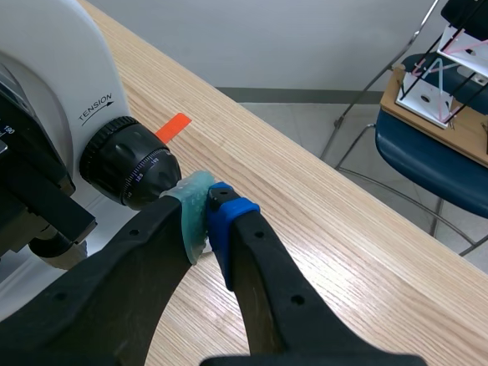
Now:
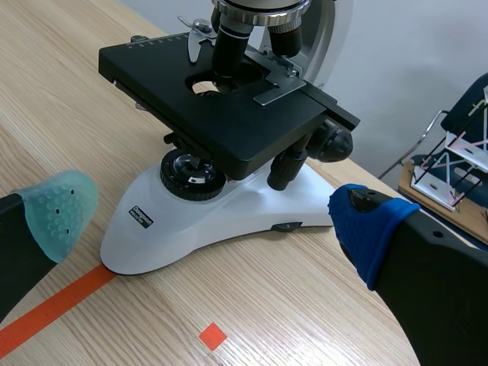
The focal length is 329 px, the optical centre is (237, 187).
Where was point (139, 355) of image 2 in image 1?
out of view
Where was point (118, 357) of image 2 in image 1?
out of view
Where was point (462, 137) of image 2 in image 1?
[464, 32]
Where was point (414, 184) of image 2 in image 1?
[400, 99]
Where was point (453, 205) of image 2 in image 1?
[445, 122]
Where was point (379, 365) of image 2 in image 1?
out of view
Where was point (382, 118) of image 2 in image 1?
[371, 9]
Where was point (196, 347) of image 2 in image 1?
out of view
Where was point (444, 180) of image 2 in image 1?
[441, 88]
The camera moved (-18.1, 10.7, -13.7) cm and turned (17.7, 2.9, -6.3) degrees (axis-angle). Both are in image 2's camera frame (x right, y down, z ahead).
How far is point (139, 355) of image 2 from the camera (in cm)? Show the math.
Same point in image 1: out of view, so can't triangulate
Depth by eye ≈ 27.4 cm
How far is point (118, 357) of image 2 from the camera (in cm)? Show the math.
Same point in image 1: out of view, so can't triangulate
Depth by eye ≈ 26.9 cm
